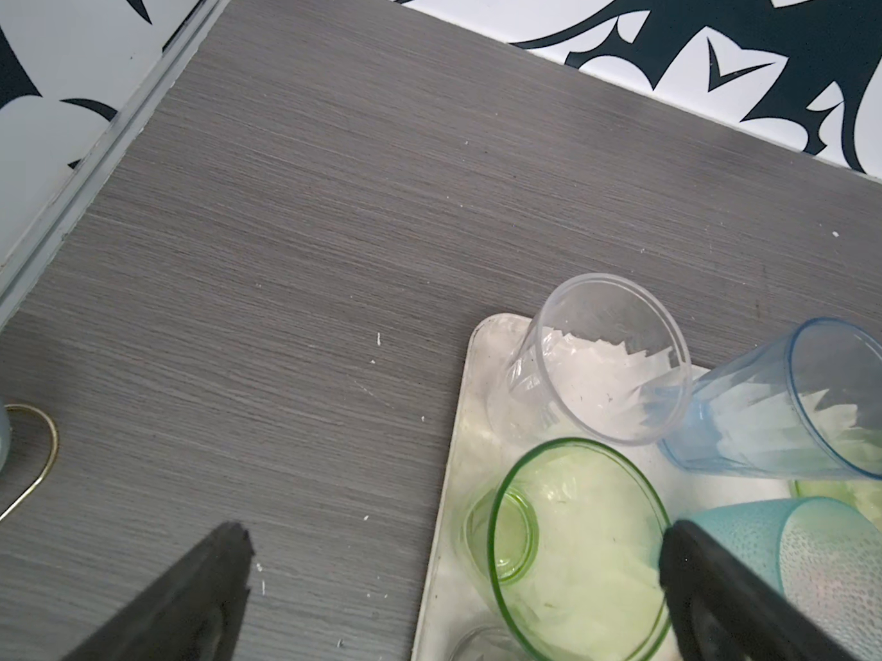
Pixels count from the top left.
vertical distance from gripper axis to the tray at x=456, y=609 (tool frame)?
A. down 19.8cm
B. up 19.8cm
Answer: A
Estimate depth: the tray at x=456, y=609.
A. 41.5cm
B. 27.4cm
Answer: B
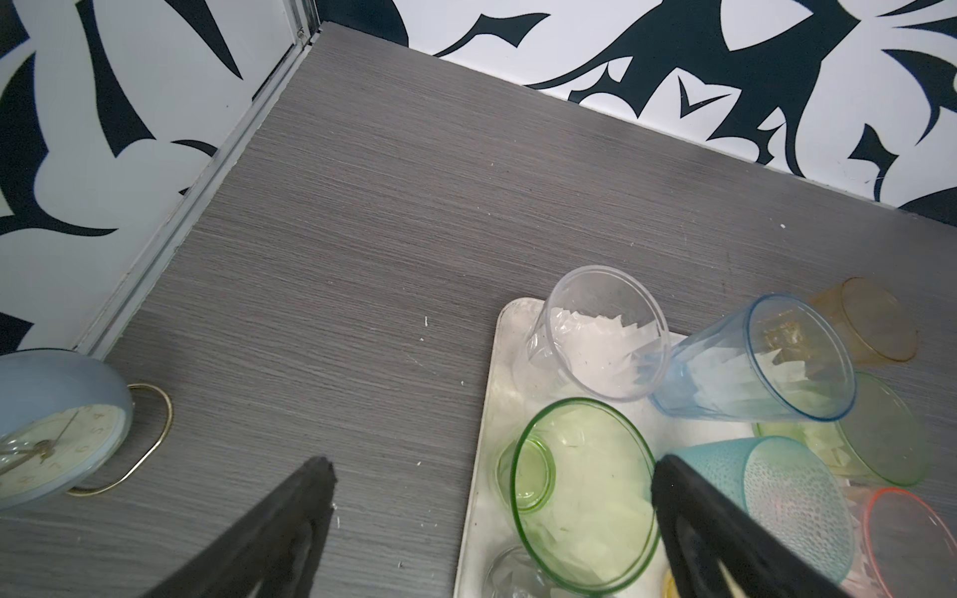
vertical distance from gripper axis to the tray at x=490, y=534 (tool frame)?
A. down 20.0cm
B. up 20.0cm
Answer: A
Estimate depth: the tray at x=490, y=534.
A. 26.9cm
B. 43.8cm
Answer: A
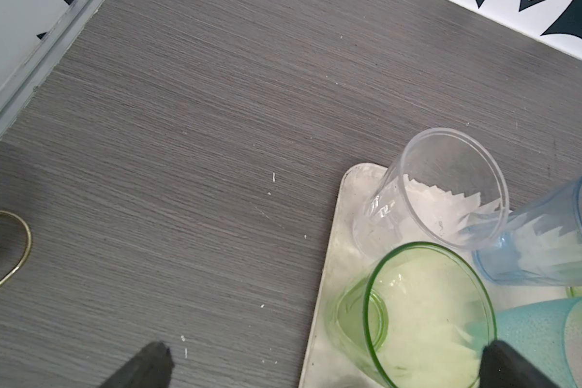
vertical distance from gripper axis to the tray at x=329, y=371 (tool frame)?
A. down 18.2cm
B. up 18.2cm
Answer: A
Estimate depth: the tray at x=329, y=371.
A. 20.1cm
B. 39.9cm
C. 28.4cm
Answer: C
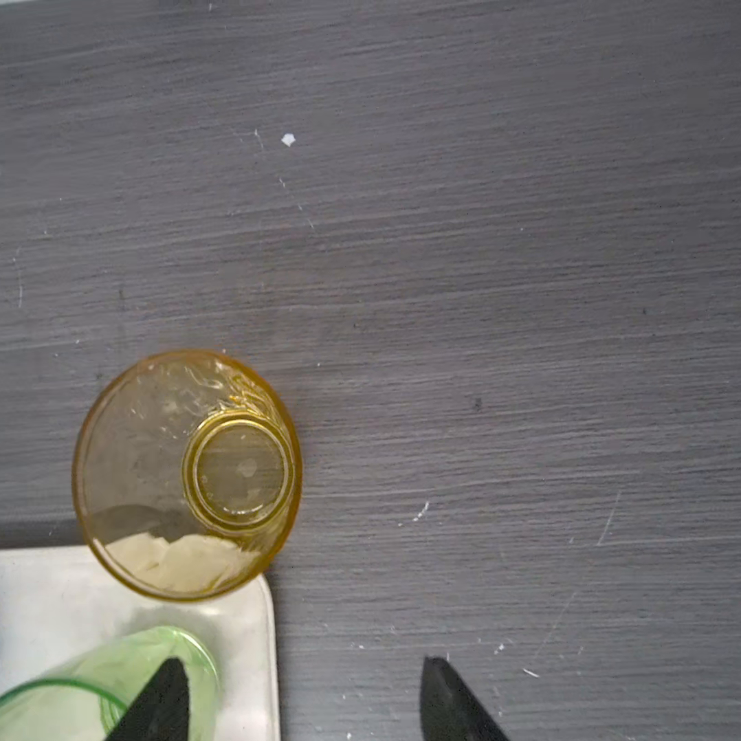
Estimate depth: the tray at x=57, y=605.
A. 25.0cm
B. 46.0cm
C. 13.6cm
D. 7.4cm
Answer: A
